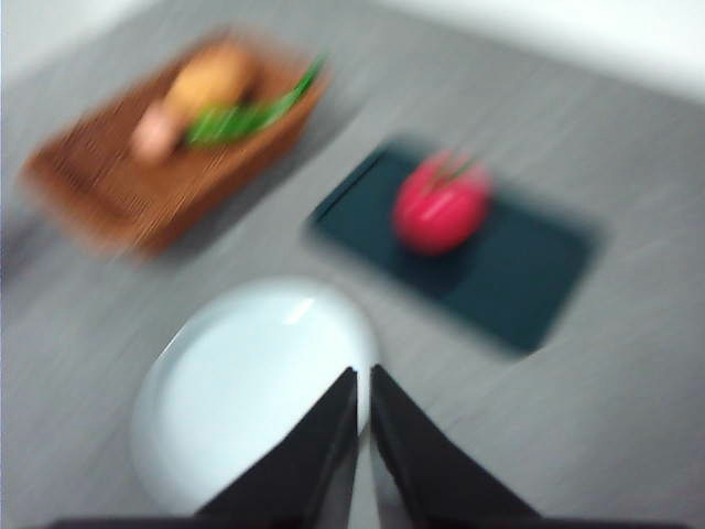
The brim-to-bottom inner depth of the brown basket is 0.061 meters.
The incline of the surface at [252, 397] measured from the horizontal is 1°.
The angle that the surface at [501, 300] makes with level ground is 1°.
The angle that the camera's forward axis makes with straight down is 36°.
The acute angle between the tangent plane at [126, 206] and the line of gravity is 89°.
